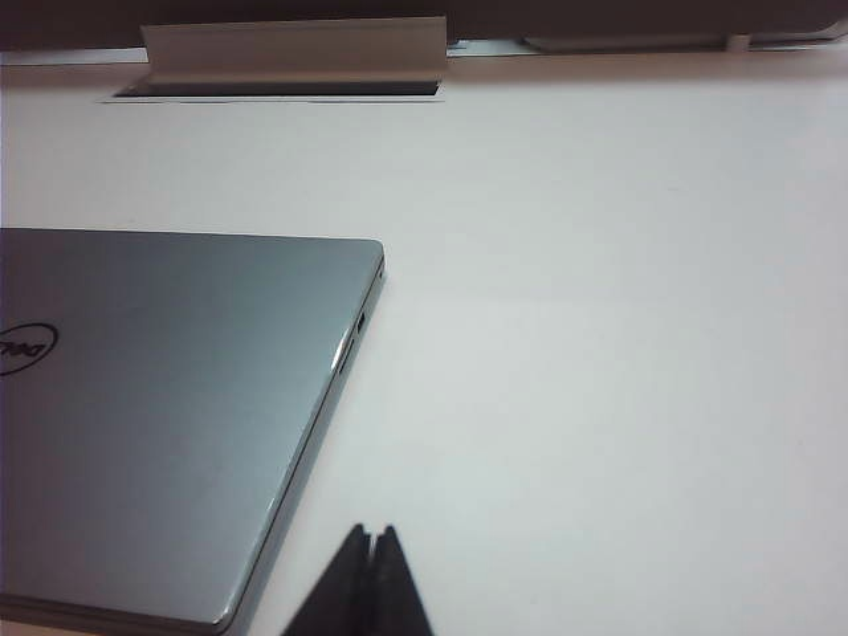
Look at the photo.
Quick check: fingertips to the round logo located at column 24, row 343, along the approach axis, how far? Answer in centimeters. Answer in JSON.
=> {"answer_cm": 18}
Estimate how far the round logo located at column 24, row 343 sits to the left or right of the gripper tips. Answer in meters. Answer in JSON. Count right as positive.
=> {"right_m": -0.19}
